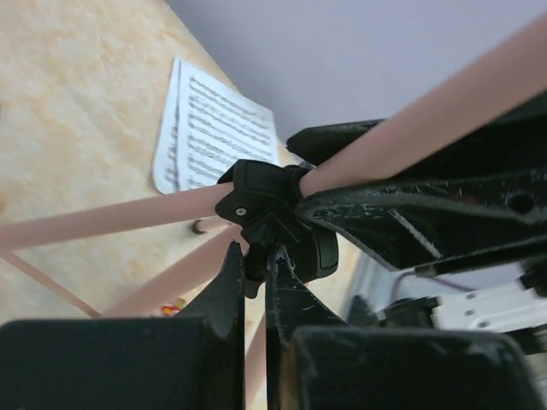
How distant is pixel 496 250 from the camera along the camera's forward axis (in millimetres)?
165

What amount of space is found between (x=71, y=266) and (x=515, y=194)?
0.356 meters

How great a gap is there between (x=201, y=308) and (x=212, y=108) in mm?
577

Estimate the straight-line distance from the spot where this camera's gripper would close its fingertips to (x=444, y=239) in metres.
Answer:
0.085

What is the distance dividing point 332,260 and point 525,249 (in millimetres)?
82

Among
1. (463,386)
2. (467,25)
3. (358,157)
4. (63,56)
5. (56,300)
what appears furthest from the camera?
(467,25)

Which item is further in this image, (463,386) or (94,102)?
(94,102)

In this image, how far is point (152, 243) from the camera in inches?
16.52

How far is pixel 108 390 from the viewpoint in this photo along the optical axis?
30mm

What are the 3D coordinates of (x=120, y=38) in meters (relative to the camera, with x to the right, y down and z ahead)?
(-0.233, -0.254, 0.548)

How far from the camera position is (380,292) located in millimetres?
709

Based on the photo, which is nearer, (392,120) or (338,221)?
(392,120)

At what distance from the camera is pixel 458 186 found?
0.139 metres

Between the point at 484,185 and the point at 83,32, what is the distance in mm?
551

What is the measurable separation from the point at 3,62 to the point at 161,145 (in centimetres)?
19.6

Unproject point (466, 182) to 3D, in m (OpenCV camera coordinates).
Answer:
(0.071, -0.008, 0.139)

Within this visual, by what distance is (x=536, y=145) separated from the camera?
155 mm

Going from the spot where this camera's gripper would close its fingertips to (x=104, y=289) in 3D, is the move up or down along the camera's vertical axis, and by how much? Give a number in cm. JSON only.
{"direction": "down", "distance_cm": 6.4}

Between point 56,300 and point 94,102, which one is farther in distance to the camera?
point 94,102

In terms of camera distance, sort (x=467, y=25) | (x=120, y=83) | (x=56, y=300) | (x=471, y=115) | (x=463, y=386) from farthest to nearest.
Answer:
(x=467, y=25) > (x=120, y=83) > (x=56, y=300) > (x=471, y=115) > (x=463, y=386)

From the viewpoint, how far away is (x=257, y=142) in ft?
2.197

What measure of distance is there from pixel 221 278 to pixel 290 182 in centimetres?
6.1

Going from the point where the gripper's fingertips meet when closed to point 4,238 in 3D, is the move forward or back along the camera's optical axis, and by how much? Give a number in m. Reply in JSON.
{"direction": "forward", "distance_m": 0.027}

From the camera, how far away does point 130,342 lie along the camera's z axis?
32 mm

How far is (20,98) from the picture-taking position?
0.388m

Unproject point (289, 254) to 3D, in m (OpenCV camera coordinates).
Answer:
(0.006, 0.021, 0.158)

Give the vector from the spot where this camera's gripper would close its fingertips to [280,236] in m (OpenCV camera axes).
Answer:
(0.009, -0.006, 0.008)
